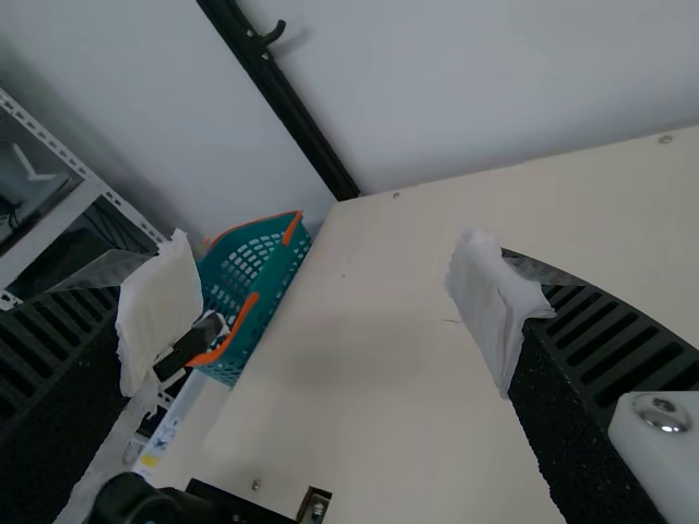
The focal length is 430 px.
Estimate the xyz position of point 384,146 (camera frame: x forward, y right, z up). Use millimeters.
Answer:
(872, 70, 233)

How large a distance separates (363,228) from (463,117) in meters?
0.274

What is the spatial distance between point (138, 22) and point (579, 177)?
880mm

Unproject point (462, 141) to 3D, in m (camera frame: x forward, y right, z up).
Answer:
(0.792, 0.207, 0.222)

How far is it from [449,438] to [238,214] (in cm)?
96.0

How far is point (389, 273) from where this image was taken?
715 mm

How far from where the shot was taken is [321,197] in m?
1.059

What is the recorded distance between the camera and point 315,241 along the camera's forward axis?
0.911 meters

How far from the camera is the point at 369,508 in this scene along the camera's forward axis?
46.9 centimetres

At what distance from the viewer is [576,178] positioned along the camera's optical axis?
0.629 metres

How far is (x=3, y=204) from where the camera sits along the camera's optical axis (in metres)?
1.181

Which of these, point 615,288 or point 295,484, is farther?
point 295,484

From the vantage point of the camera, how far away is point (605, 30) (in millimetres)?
577

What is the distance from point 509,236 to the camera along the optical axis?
623 mm

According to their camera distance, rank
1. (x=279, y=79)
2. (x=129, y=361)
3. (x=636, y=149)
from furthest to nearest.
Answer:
(x=279, y=79) → (x=636, y=149) → (x=129, y=361)

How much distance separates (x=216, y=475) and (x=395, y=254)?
1.441ft

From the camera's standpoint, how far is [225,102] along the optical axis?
3.080ft

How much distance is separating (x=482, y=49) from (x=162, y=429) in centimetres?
123.4

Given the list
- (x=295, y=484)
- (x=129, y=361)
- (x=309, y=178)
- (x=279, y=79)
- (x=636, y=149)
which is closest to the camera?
(x=129, y=361)

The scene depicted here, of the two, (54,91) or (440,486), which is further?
(54,91)

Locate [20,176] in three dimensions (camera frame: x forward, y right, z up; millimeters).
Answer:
(1204, -938, 242)

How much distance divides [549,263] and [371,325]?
266 millimetres
